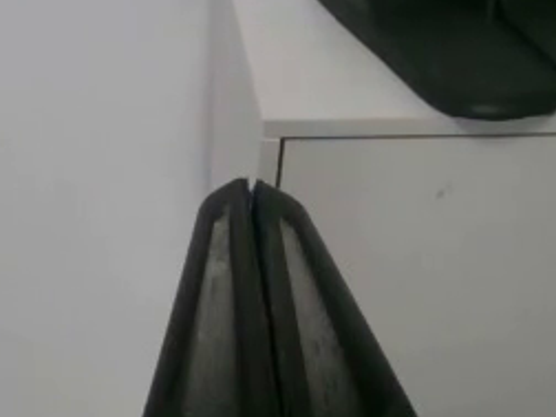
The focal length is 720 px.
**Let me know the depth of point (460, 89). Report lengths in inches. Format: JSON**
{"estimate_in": 11.9}

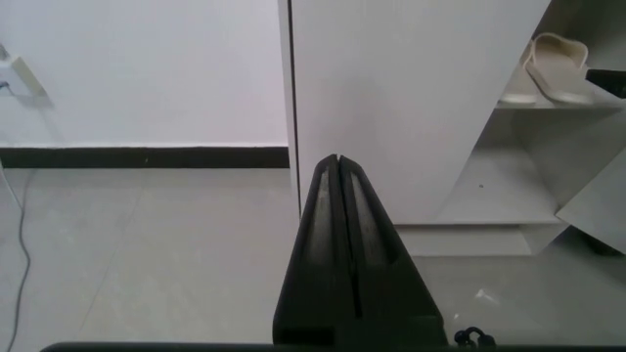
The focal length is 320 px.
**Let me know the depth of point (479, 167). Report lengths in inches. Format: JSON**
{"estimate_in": 21.8}

